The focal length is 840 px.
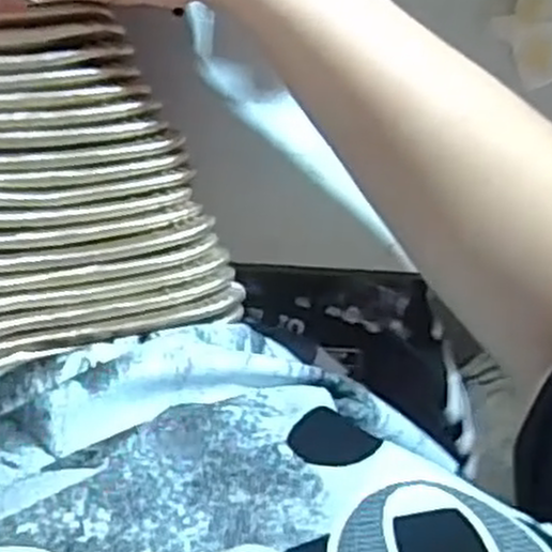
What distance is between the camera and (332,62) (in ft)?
1.11

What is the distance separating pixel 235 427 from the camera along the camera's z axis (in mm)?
278

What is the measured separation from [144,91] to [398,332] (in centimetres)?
23.6

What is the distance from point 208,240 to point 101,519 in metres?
0.20

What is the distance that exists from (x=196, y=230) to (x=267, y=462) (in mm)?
169

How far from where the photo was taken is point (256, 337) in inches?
15.64

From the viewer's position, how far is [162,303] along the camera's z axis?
1.297 ft

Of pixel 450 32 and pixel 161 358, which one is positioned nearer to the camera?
pixel 161 358

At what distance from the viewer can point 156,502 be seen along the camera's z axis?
252 millimetres

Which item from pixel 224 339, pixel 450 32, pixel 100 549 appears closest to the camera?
pixel 100 549

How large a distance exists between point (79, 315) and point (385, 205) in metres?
0.15

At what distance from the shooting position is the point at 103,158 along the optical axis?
397mm

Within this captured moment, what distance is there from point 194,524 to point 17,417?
90 mm

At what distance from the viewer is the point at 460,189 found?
33.6 cm

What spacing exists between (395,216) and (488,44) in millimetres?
167

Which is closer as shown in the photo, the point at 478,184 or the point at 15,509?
the point at 15,509

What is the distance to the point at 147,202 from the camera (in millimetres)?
401

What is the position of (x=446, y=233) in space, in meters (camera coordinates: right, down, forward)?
(0.069, -0.018, 0.354)

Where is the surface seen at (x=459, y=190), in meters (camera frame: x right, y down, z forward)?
(0.071, -0.033, 0.337)

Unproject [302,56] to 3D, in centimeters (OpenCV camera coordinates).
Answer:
(1.0, -9.0, 34.4)

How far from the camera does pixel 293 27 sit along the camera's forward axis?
1.101ft

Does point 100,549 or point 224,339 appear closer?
point 100,549

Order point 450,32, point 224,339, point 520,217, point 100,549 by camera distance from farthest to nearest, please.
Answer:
1. point 450,32
2. point 224,339
3. point 520,217
4. point 100,549
